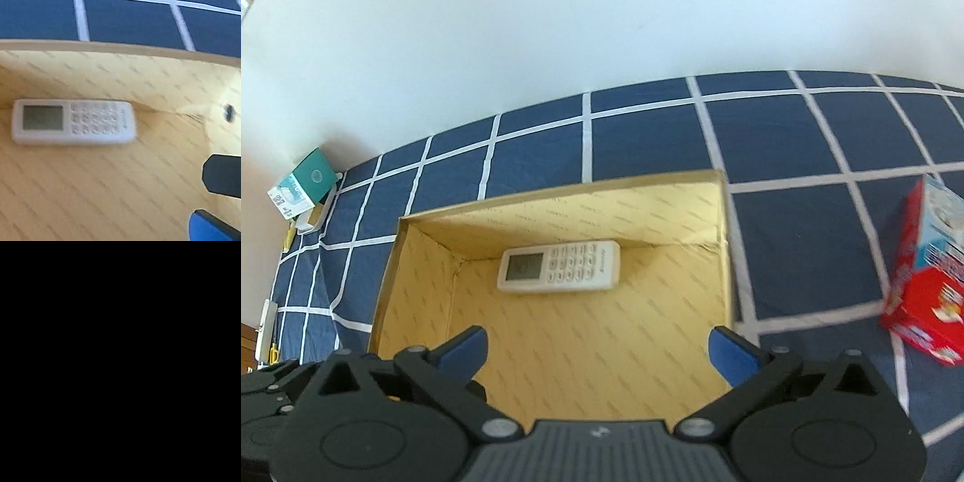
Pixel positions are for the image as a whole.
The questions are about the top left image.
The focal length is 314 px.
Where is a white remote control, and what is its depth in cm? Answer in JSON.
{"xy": [73, 121], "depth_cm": 32.5}
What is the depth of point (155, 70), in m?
0.295
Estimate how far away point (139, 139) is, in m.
0.345
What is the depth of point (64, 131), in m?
0.320
